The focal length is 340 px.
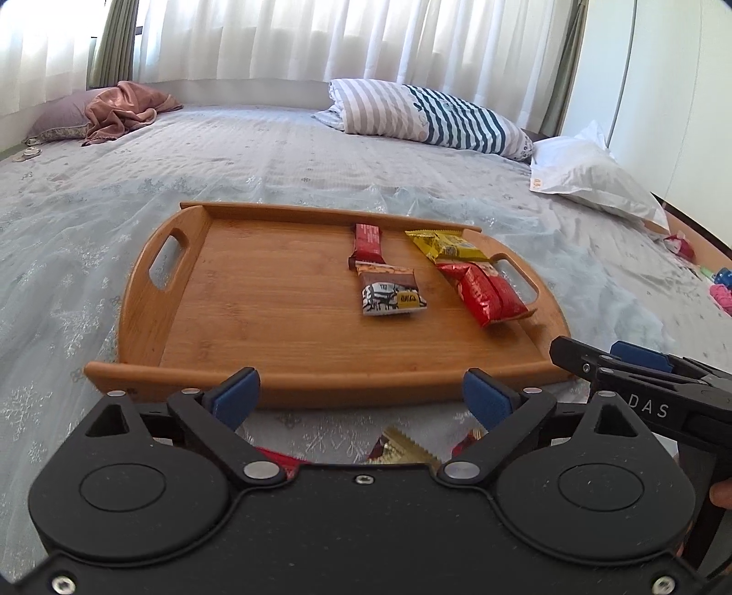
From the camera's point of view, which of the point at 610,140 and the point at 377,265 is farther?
the point at 610,140

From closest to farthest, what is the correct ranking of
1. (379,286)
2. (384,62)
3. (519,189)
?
(379,286) → (519,189) → (384,62)

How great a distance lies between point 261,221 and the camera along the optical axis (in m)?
0.357

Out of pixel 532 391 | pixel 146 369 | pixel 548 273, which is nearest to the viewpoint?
pixel 532 391

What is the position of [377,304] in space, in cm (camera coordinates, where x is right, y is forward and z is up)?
(0.9, 25.8, -1.2)

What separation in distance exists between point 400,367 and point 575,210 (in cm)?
85.3

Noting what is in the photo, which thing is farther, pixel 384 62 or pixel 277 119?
pixel 384 62

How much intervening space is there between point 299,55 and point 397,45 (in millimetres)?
453

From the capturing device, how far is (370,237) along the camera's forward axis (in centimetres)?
34.0

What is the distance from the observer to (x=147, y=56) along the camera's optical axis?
105.8 centimetres

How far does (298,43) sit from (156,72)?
0.685m

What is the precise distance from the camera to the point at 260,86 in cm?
131.5

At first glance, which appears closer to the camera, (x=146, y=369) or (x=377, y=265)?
(x=146, y=369)

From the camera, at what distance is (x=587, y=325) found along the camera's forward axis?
30.9 cm

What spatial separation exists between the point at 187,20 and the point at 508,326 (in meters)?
1.724

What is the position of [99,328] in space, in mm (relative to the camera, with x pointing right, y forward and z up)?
(-187, 187, -28)

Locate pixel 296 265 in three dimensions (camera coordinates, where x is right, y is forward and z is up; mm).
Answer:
(-61, 300, 20)

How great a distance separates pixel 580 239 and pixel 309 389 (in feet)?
2.069

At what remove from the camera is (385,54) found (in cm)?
131.0

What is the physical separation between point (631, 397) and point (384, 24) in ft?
5.455

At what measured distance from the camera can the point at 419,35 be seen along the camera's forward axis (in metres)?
1.262

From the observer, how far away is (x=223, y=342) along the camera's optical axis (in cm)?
21.0

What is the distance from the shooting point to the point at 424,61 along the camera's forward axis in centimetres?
135.2
